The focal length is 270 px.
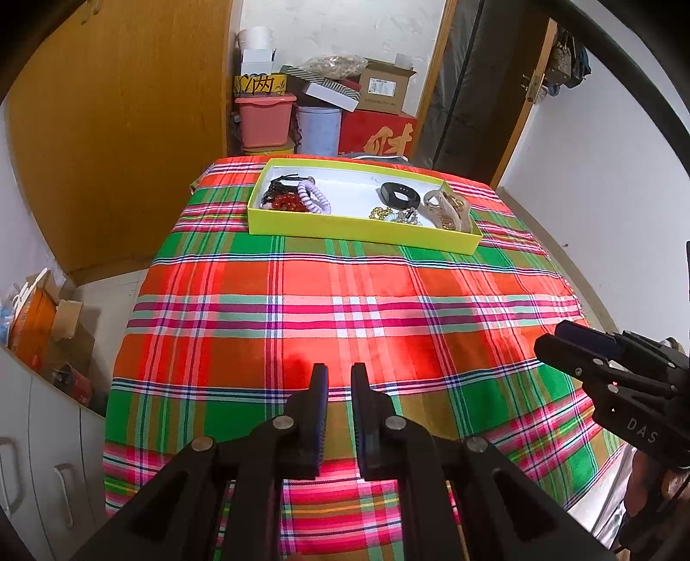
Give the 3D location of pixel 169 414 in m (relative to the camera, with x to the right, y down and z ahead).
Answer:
(-0.123, 0.081, 0.147)

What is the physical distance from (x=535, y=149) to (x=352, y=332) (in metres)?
2.112

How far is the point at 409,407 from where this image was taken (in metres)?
0.182

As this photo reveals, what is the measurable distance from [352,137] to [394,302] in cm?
108.1

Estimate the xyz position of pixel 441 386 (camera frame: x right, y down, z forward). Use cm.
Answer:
(8.0, 6.9, 19.6)

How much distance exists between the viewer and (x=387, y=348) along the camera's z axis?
0.211 metres

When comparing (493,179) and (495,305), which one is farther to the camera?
(493,179)

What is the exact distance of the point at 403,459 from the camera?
6.5 cm

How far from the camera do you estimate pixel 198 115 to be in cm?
50.0

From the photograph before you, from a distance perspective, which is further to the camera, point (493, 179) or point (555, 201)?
point (555, 201)

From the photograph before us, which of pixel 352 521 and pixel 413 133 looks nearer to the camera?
pixel 352 521

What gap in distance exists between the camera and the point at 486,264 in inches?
12.17

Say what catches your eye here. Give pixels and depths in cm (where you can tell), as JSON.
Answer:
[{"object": "wooden wardrobe", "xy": [121, 130]}, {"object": "pink bin", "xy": [263, 119], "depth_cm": 75.5}, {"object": "purple coil hair tie", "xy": [315, 196]}, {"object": "black band", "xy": [400, 194]}, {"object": "yellow-green tray", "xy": [362, 231], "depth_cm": 28.1}]

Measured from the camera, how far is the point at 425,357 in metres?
0.211

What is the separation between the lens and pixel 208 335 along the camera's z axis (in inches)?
7.59

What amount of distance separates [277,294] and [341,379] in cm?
9.4

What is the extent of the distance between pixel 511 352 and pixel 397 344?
127 millimetres

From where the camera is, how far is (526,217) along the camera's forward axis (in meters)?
1.593
